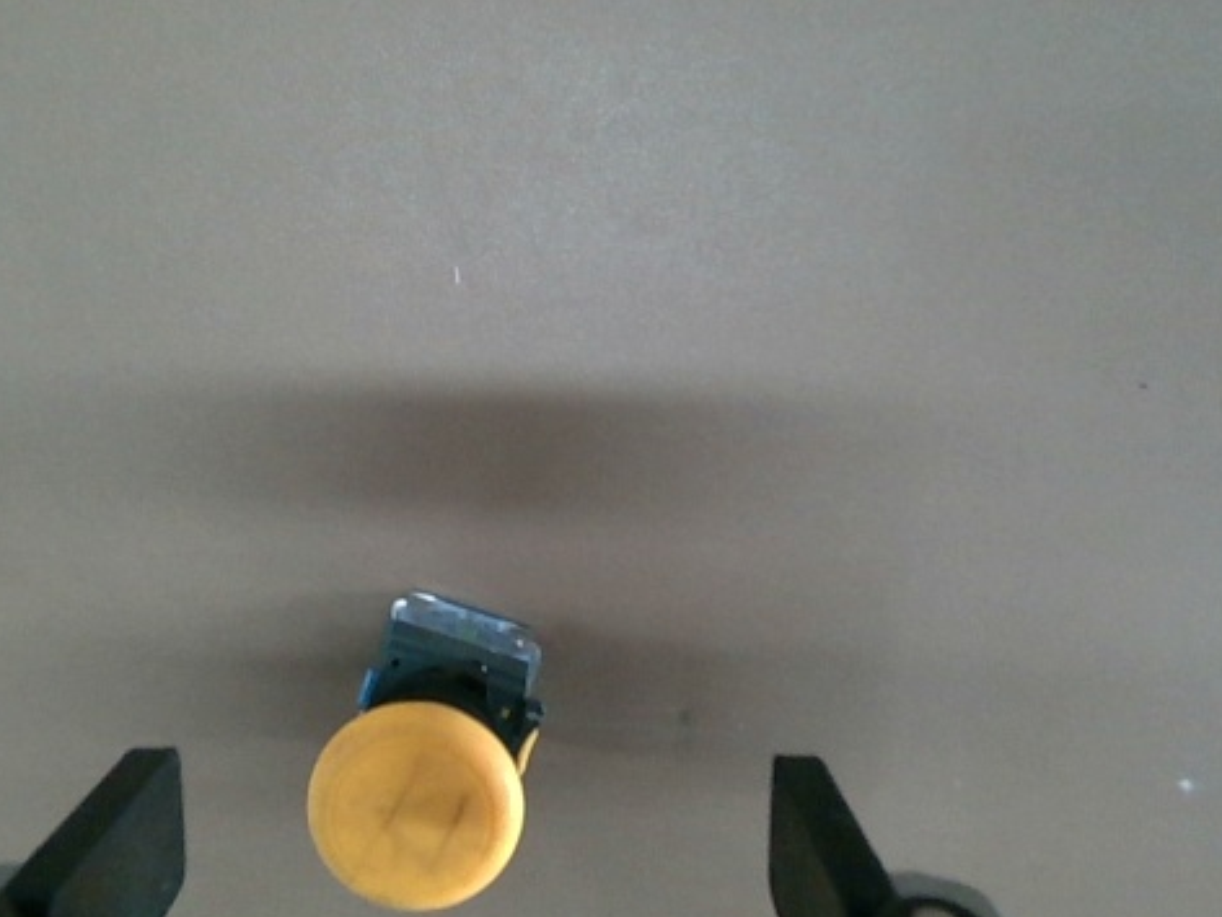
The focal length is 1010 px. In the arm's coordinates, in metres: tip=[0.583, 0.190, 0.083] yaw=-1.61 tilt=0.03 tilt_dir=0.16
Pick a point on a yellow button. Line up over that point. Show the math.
Yellow button: pixel (418, 788)
Where the gripper would land: (492, 740)
Gap right in the picture ≈ -0.014 m
Gap up in the picture ≈ -0.007 m
Picture right, in the arm's axes = (cos(yaw), sin(yaw)) = (cos(-1.61), sin(-1.61)) = (-0.039, -0.999)
Picture up, in the arm's axes = (-sin(yaw), cos(yaw)) = (0.999, -0.039)
Move = gap right × picture right + gap up × picture up = -0.014 × (-0.039, -0.999) + (-0.007) × (0.999, -0.039) = (-0.006, 0.014) m
Goal = tip + move = (0.583, 0.190) + (-0.006, 0.014) = (0.577, 0.204) m
Distance to move = √((-0.006)² + 0.014²) = 0.015 m
Already lined up (within 0.02 m)? 0.015 < 0.02, so yes
